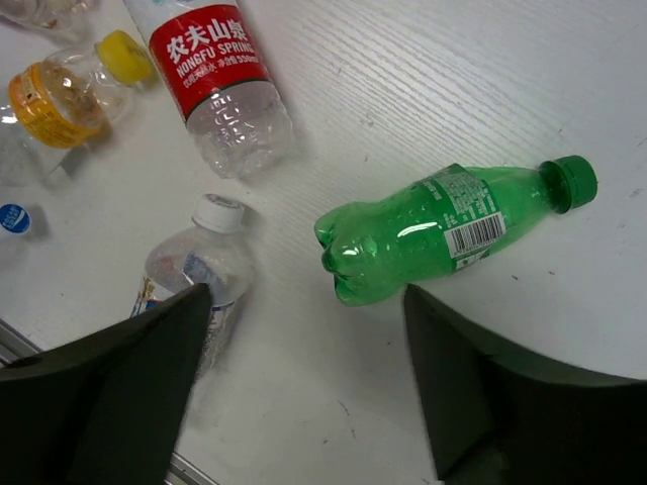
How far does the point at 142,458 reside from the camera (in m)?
0.093

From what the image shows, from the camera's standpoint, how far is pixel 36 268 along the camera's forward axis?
361 mm

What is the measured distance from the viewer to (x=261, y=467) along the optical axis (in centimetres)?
34.2

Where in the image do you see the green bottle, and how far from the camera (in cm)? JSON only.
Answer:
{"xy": [445, 230], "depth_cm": 20.7}

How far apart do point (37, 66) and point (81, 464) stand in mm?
296

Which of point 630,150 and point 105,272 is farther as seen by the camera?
point 105,272

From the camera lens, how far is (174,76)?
0.230m

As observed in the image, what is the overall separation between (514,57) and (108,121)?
0.298 meters

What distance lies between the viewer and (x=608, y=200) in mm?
239

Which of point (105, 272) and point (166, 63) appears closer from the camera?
point (166, 63)

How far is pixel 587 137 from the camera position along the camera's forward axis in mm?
235

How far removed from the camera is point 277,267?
0.302 m

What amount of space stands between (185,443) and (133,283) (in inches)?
6.04

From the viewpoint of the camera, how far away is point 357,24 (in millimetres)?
255

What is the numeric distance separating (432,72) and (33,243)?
14.39 inches

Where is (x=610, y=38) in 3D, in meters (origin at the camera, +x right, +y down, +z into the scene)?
(0.163, -0.120, 0.223)

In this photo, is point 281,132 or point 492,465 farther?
point 281,132

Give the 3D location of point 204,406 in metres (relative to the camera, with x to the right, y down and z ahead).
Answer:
(-0.104, 0.138, 0.345)
